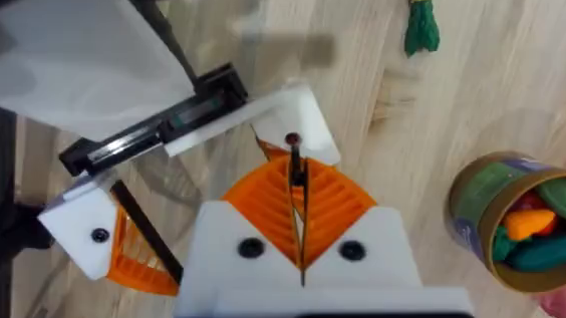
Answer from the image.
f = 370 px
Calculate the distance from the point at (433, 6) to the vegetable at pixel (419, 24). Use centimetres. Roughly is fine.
3 cm
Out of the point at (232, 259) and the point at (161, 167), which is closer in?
the point at (232, 259)
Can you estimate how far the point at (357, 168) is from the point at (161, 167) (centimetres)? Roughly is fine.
22 cm
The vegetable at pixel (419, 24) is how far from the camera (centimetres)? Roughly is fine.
37 cm
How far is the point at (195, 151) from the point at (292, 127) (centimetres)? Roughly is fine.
21 cm
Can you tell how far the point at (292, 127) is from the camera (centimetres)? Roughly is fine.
21 cm
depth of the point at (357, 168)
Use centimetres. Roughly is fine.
43 cm
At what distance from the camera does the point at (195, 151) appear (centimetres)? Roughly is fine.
40 cm
